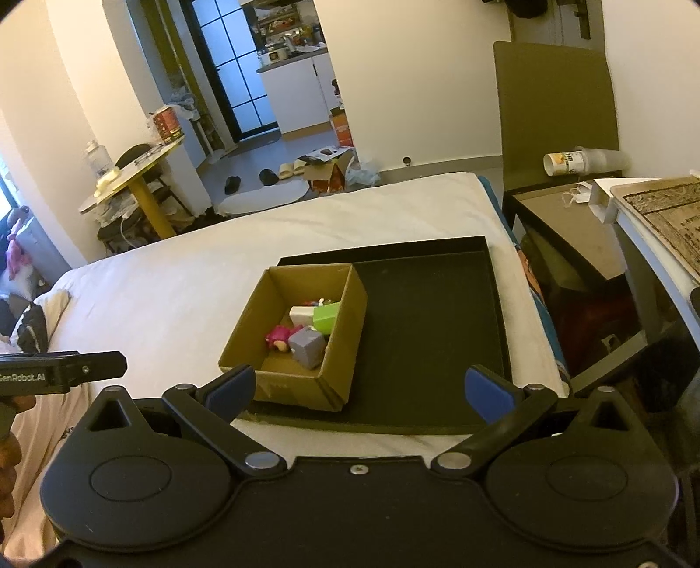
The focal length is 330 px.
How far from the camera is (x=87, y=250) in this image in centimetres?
134.1

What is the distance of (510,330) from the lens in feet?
1.366

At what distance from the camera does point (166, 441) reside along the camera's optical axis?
0.055 meters

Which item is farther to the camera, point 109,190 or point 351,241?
point 109,190

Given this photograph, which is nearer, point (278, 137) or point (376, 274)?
point (376, 274)

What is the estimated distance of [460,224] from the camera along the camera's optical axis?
0.607 meters

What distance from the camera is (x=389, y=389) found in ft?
1.346

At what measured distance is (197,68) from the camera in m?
2.382

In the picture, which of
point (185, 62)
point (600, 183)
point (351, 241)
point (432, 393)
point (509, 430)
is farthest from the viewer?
point (185, 62)

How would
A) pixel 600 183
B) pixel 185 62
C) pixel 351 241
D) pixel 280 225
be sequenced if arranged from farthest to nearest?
pixel 185 62
pixel 280 225
pixel 351 241
pixel 600 183

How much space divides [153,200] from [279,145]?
169.9 centimetres

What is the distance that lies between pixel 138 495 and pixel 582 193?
83.6 cm

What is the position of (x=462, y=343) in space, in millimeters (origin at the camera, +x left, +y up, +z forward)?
(-139, -77, 431)

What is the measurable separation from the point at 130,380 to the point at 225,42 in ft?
10.382

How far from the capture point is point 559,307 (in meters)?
0.513

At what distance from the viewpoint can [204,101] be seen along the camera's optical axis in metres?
2.610

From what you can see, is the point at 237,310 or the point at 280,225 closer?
the point at 237,310

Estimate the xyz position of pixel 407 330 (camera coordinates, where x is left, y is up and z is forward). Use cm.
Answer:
(-6.8, -6.2, 47.0)

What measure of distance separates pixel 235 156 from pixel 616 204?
3062mm

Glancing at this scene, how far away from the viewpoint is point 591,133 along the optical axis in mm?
646

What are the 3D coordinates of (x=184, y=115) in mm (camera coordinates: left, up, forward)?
(1593, 1562, 2356)

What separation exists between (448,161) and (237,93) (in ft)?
7.697

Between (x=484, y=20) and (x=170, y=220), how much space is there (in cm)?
197.3
